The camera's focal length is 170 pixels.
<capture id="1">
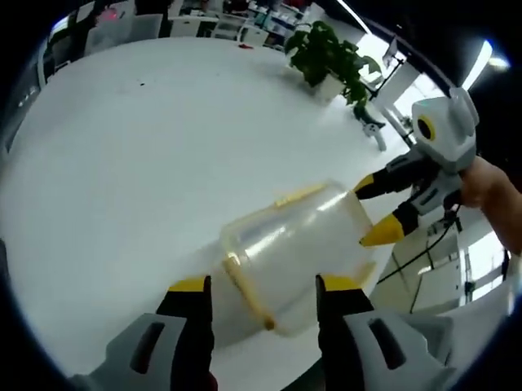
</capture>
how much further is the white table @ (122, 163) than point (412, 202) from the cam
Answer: 0.049m
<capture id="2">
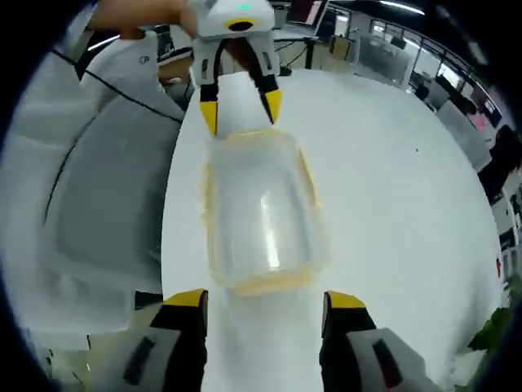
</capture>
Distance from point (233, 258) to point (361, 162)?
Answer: 0.265m
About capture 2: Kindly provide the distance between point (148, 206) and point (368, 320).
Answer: 0.321m
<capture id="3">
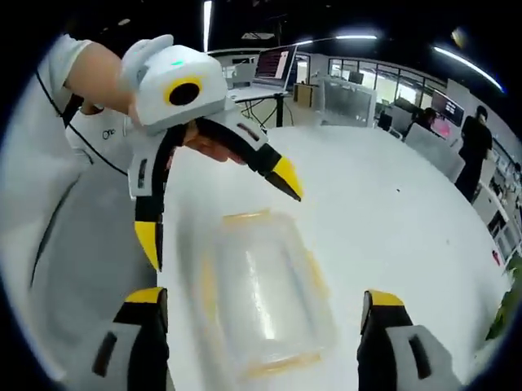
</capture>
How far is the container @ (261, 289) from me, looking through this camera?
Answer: 0.213m
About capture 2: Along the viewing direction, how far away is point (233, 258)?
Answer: 0.210m
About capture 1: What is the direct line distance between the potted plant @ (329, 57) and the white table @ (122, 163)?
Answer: 0.602m
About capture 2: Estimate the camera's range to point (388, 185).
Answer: 0.244m
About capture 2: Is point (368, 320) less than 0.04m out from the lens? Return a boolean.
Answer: False
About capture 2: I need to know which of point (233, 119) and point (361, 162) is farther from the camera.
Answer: Point (233, 119)
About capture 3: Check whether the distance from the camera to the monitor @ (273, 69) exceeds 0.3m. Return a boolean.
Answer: True
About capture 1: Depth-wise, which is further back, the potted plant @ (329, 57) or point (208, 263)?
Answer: The potted plant @ (329, 57)
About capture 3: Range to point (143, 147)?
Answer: 0.123m
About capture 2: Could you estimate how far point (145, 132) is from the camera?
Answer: 0.275m
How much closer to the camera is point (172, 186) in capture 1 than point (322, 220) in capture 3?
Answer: 0.102m
